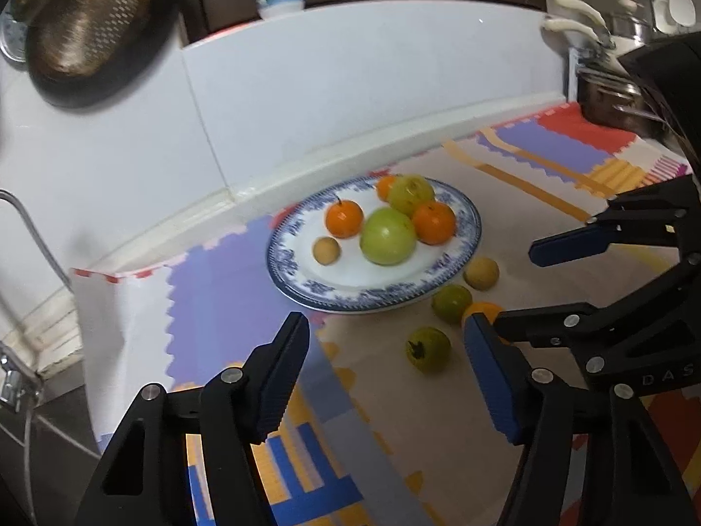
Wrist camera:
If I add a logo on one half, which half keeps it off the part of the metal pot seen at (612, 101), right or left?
Left
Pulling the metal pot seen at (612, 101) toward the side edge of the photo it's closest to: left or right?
Right
